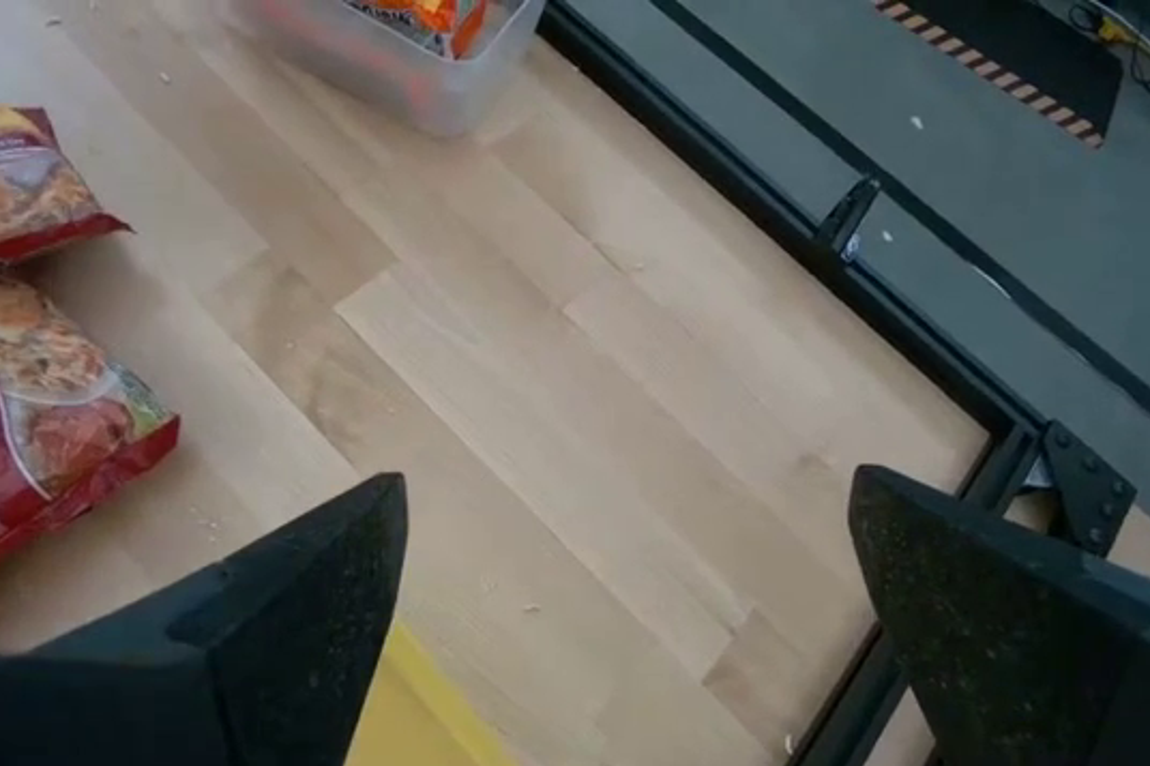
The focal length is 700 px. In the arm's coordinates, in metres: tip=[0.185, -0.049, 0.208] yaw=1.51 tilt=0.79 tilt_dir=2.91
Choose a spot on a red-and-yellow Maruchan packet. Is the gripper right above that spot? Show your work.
Red-and-yellow Maruchan packet: at (24, 425)
Spot straight below the gripper: (499, 625)
Gap right in the image ~ -0.195 m
Gap up in the image ~ 0.068 m
Image right, in the arm's axes = (cos(yaw), sin(yaw)) = (cos(1.51), sin(1.51)) = (0.061, 0.998)
Image up, in the arm's axes = (-sin(yaw), cos(yaw)) = (-0.998, 0.061)
Move = gap right * image right + gap up * image up = -0.195 * (0.061, 0.998) + 0.068 * (-0.998, 0.061) = (-0.080, -0.190) m
New position = tip + move = (0.185, -0.049) + (-0.080, -0.190) = (0.105, -0.239) m
Distance to move = sqrt((-0.080)**2 + (-0.190)**2) = 0.206 m
Lined up (within 0.02 m)? 0.206 >= 0.02, so no
